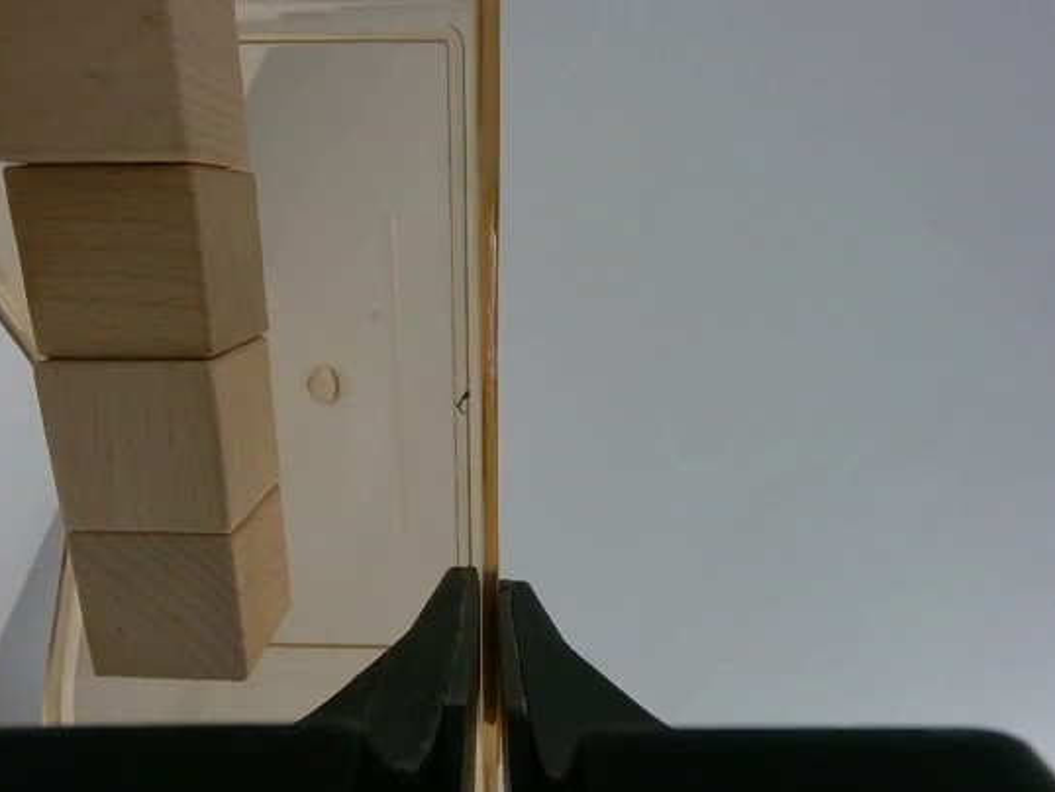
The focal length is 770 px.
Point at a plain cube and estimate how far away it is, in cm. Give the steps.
Pixel: (140, 255)
Opposite edges: (137, 165), (137, 357)
Size in pixels = 357 - 165 = 192 px
True size ≈ 3.2 cm
Depth = focal length × true size / size in pixels = 770 × 3.2 / 192 = 12.8 cm
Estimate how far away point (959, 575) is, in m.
0.68
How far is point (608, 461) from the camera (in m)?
0.65
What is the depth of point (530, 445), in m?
0.64
